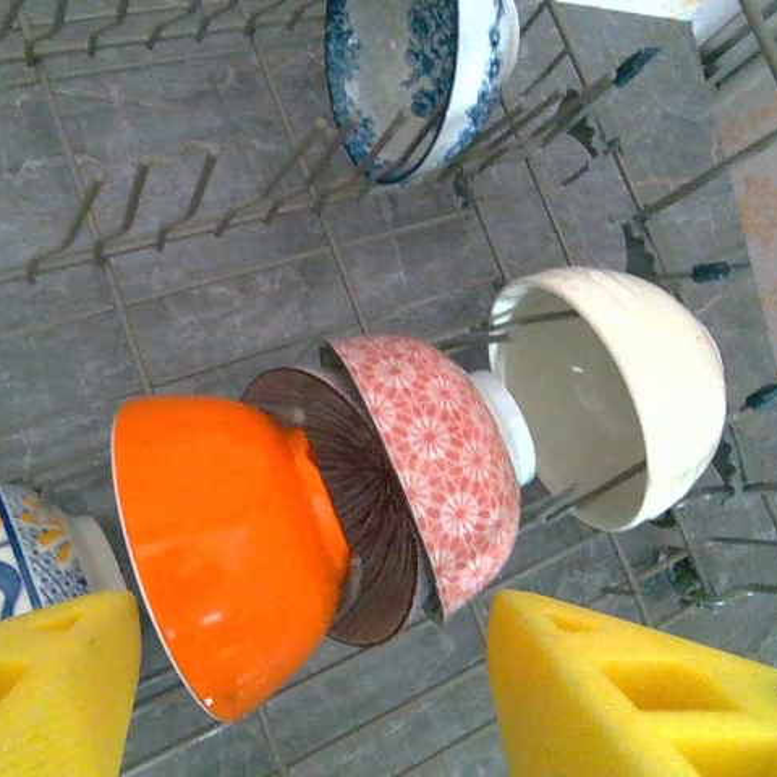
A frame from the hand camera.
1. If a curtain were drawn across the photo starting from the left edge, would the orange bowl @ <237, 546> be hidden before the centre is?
yes
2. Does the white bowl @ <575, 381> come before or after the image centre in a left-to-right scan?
after
